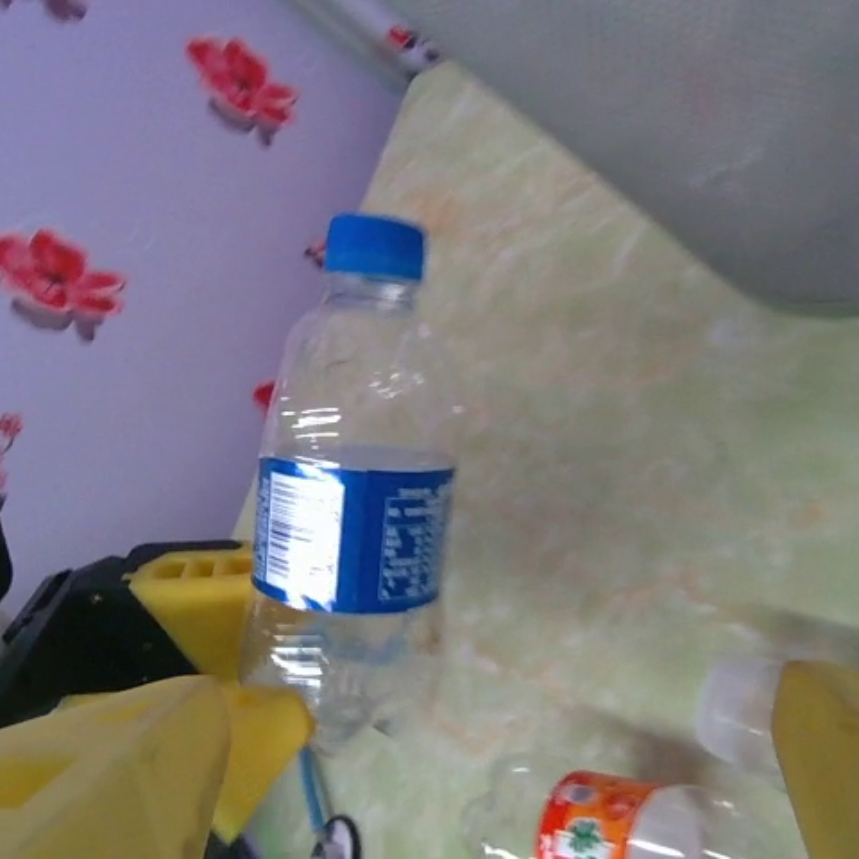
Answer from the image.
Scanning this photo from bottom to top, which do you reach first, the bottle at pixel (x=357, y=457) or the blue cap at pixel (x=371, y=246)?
the bottle
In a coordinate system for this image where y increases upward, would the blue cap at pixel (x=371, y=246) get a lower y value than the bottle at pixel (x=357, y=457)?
no
